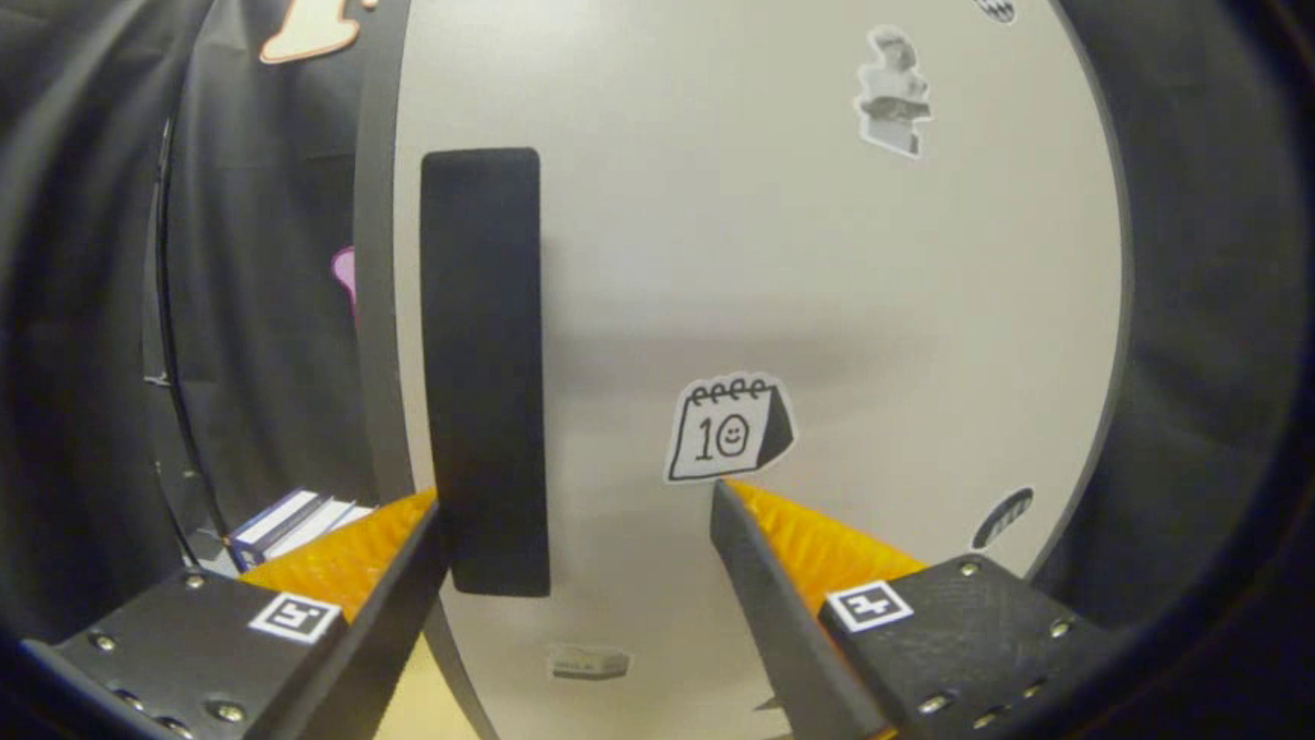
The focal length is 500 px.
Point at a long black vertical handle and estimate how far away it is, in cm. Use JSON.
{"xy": [476, 183], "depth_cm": 11.3}
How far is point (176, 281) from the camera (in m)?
0.578
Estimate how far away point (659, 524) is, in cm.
15.5
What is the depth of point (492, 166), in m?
0.113
